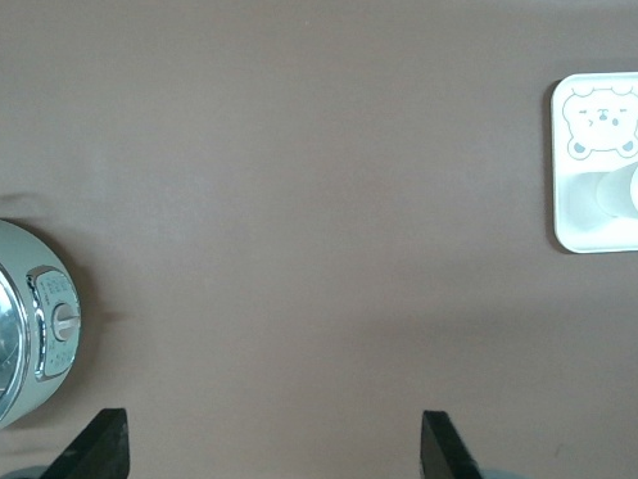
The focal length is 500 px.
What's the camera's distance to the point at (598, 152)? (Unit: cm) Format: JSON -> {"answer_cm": 63}
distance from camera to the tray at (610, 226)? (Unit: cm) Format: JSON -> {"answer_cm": 63}
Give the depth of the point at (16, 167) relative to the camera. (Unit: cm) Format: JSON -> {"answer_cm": 60}
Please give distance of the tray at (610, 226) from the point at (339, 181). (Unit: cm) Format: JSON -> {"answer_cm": 35}
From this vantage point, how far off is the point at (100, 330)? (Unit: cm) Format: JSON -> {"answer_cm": 61}
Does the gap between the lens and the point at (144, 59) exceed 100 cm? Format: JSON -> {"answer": false}
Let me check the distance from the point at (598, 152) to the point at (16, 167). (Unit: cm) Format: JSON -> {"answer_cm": 73}
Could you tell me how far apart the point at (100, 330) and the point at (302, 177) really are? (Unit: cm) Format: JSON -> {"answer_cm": 32}
